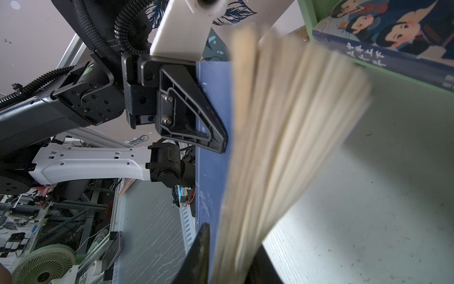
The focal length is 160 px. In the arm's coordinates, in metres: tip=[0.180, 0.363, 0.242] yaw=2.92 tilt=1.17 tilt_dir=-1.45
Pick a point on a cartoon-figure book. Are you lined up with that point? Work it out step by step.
Cartoon-figure book: at (393, 32)
Going straight down, the gripper lands at: (316, 242)
Gap right in the picture: about 0.146 m
Gap up in the picture: about 0.149 m
Picture right, in the arm's axes = (cos(yaw), sin(yaw)) = (cos(2.92), sin(2.92)) = (-0.976, 0.220)
Picture up, in the arm's axes = (-sin(yaw), cos(yaw)) = (-0.220, -0.976)
Move = gap right * picture right + gap up * picture up = 0.146 * (-0.976, 0.220) + 0.149 * (-0.220, -0.976) = (-0.175, -0.113) m
New position = tip + move = (0.180, 0.363) + (-0.175, -0.113) = (0.005, 0.250) m
Distance to move = sqrt((-0.175)^2 + (-0.113)^2) = 0.208 m
Lined up (within 0.02 m)? 0.208 >= 0.02, so no
